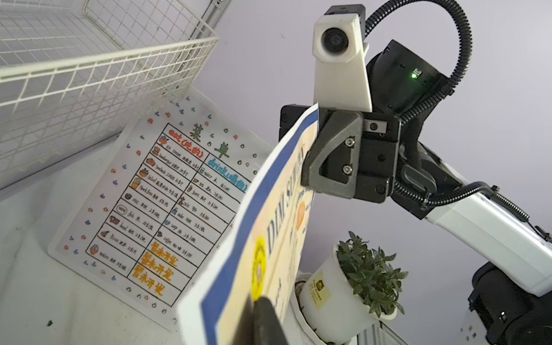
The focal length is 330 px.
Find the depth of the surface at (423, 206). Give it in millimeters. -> 378
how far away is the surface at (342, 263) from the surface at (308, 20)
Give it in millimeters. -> 498
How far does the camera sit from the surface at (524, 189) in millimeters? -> 768
